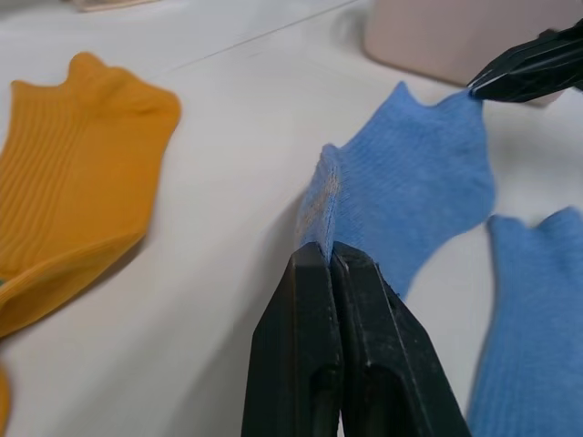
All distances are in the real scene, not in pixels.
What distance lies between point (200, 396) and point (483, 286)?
0.146 m

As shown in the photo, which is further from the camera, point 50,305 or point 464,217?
point 464,217

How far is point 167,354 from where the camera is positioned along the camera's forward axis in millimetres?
133

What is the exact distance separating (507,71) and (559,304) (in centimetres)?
12.9

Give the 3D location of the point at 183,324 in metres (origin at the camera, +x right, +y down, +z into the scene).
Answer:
(-0.043, 0.042, 0.142)

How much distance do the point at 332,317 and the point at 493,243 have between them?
0.587 ft

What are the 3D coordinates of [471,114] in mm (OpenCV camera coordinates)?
(103, -60, 207)

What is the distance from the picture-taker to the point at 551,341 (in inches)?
6.44

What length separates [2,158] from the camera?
0.178 m

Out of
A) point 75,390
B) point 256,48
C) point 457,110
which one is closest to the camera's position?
point 75,390

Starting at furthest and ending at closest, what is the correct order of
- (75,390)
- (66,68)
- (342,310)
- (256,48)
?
(256,48) > (66,68) > (75,390) > (342,310)

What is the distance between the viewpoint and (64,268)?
0.418 ft

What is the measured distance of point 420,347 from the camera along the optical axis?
61 mm

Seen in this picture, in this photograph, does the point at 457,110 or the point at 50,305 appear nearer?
the point at 50,305

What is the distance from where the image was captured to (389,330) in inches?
2.41

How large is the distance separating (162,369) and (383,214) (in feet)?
0.377

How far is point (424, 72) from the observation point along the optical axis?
370 millimetres

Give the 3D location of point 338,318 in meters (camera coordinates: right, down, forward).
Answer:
(0.008, 0.019, 0.068)

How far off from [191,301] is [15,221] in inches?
3.26

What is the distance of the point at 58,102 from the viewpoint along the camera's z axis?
215 millimetres

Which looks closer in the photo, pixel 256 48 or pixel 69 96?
pixel 69 96

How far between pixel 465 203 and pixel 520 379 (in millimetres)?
96

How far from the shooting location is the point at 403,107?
0.195 metres
